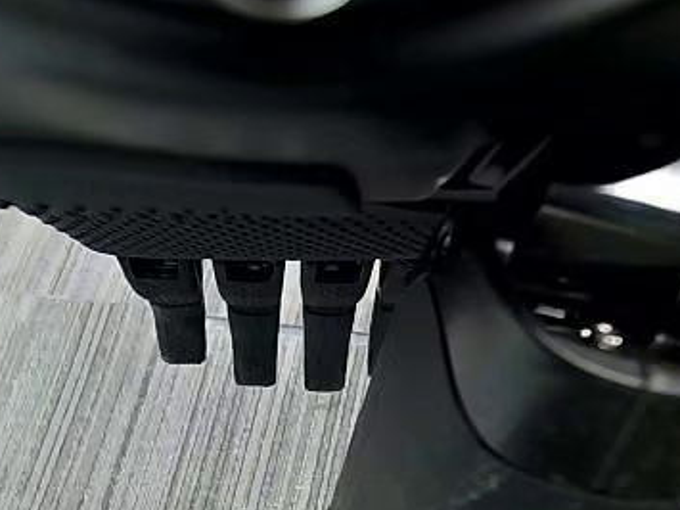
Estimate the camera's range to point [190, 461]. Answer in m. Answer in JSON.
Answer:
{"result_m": 0.558}
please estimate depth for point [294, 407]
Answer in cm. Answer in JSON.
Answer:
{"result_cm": 57.0}
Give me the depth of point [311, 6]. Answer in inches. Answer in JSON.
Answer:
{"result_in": 2.0}
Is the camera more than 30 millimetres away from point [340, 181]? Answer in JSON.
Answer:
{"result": true}
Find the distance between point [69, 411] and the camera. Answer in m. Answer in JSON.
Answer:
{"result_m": 0.609}
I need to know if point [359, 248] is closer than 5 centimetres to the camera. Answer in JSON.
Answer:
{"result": false}
